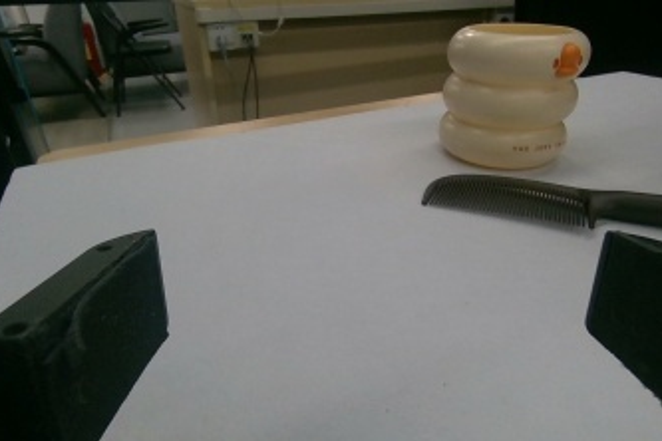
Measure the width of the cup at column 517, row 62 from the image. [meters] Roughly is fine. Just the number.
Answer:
0.10
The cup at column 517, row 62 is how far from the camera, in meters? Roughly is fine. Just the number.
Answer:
0.30
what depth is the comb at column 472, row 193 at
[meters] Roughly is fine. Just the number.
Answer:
0.30
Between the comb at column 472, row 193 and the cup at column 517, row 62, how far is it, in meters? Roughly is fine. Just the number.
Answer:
0.10
